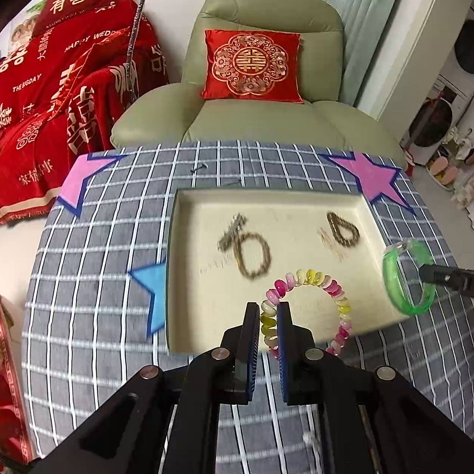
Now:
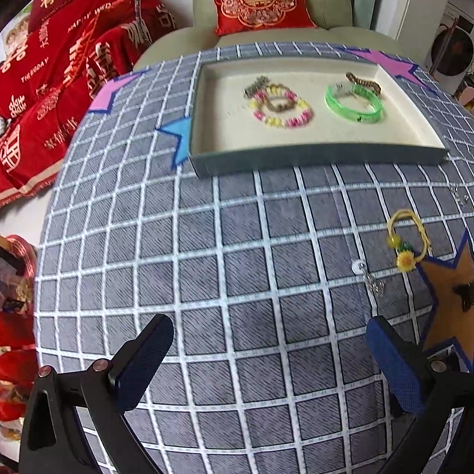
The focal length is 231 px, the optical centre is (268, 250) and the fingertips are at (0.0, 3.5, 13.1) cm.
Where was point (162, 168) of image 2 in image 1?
[138, 332]
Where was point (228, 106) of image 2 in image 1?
[201, 256]
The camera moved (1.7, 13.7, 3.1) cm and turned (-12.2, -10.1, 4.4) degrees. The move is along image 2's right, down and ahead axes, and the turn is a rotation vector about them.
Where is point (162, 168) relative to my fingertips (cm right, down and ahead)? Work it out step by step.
In image 1: (138, 332)
Lens distortion: too large to triangulate
Estimated depth ≈ 21.6 cm
Right of the camera ≈ -11.2 cm
Down from the camera ≈ -8.6 cm
From the fingertips = (right, down, depth) - fingertips = (-11.2, -8.6, 21.6) - (0.0, 3.5, 13.1) = (-11.2, -12.1, 8.5) cm
Between the fingers? no
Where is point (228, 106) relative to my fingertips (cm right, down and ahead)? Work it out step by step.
In image 1: (201, 256)
Lens distortion: too large to triangulate
Estimated depth ≈ 24.4 cm
Right of the camera ≈ -5.0 cm
Down from the camera ≈ -17.8 cm
From the fingertips = (right, down, depth) - fingertips = (-5.0, -17.8, 24.4) - (0.0, 3.5, 13.1) = (-5.0, -21.3, 11.3) cm
Between the fingers? no
